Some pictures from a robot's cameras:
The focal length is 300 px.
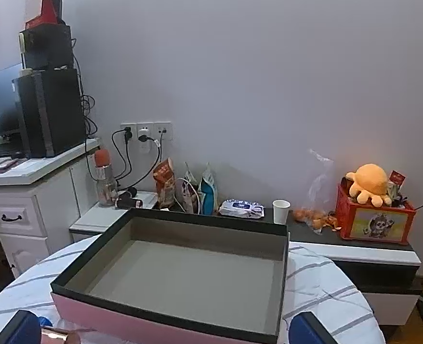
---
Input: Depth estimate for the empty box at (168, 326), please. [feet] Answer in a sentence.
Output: Seen from the camera, the empty box at (168, 326) lies at a depth of 0.9 feet.
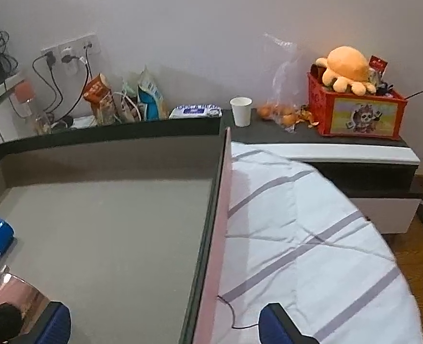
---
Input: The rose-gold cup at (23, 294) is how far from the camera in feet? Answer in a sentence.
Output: The camera sees the rose-gold cup at (23, 294) at a depth of 0.5 feet.
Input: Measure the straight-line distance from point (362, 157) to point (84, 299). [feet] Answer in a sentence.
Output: Point (84, 299) lies at a distance from point (362, 157) of about 2.9 feet.
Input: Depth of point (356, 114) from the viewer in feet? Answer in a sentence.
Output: Point (356, 114) appears at a camera distance of 3.0 feet.
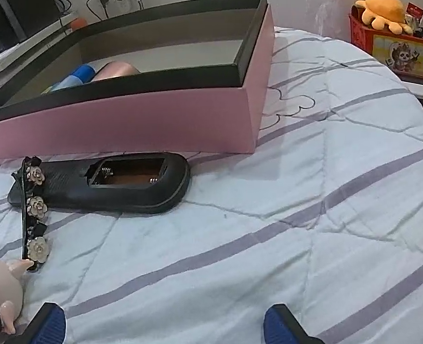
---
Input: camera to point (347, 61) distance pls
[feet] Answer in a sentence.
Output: From the viewpoint of this photo, point (347, 61) is 0.9 feet away.
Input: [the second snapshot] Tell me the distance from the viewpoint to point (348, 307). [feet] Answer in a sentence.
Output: Point (348, 307) appears at a camera distance of 0.5 feet.
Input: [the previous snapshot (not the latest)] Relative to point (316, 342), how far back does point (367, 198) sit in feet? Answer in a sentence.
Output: Relative to the camera, point (367, 198) is deeper than point (316, 342) by 2.7 feet.
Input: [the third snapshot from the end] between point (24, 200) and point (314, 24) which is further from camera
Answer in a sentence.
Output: Of point (24, 200) and point (314, 24), the one with the larger depth is point (314, 24).
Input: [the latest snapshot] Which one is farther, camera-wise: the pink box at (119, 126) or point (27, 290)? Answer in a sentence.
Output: Out of the pink box at (119, 126) and point (27, 290), the one further from the camera is the pink box at (119, 126).
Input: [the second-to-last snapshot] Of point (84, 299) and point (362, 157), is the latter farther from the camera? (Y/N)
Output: Y
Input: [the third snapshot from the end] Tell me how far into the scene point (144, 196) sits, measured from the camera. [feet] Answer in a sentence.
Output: The camera's distance to point (144, 196) comes out to 4.6 feet.
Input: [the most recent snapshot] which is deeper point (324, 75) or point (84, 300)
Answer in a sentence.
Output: Of point (324, 75) and point (84, 300), the one sitting further away is point (324, 75).
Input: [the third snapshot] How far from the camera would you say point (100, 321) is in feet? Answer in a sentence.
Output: Looking through the camera, point (100, 321) is about 0.4 feet away.
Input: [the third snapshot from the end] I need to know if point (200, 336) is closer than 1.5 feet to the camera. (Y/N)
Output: Y
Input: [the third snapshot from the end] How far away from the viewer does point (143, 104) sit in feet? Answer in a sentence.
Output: The z-distance from the camera to point (143, 104) is 4.4 feet.
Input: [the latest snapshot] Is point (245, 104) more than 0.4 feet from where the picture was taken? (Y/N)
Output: Y
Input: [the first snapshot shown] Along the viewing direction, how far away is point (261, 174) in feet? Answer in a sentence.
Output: The distance from the camera to point (261, 174) is 4.4 feet.
